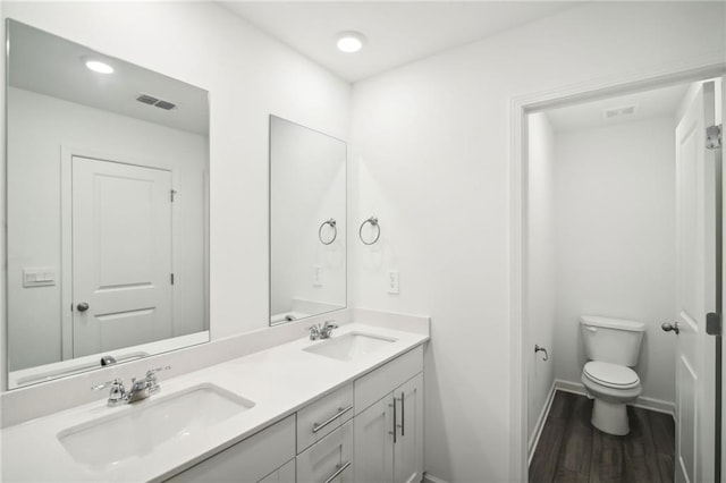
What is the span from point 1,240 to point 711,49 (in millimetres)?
2498

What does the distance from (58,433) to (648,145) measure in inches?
159

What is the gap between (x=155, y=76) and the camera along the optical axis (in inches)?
54.4

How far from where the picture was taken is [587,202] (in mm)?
3191

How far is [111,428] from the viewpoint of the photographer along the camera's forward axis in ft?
3.61

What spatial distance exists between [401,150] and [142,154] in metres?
1.35

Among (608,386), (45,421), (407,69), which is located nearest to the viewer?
(45,421)

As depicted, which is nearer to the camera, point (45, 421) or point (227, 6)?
point (45, 421)

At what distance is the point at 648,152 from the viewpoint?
294 centimetres

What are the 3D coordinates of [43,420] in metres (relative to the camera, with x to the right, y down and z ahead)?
(-0.97, 0.54, 1.07)

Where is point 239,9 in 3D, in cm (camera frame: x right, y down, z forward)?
(-56, -106, 161)

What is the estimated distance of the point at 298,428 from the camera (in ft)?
3.90

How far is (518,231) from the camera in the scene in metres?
1.73

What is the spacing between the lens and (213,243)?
5.08ft

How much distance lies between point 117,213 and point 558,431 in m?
3.09

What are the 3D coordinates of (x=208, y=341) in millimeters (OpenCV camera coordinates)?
(-668, 433, 1514)

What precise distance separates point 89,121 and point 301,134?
3.29ft

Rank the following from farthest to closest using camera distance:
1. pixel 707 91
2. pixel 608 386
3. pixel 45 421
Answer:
pixel 608 386, pixel 707 91, pixel 45 421

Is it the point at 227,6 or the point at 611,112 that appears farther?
the point at 611,112

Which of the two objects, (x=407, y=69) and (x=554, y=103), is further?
(x=407, y=69)

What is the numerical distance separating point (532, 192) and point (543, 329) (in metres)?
1.12

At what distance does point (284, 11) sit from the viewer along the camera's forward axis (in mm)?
1622

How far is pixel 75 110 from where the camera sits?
1.20m
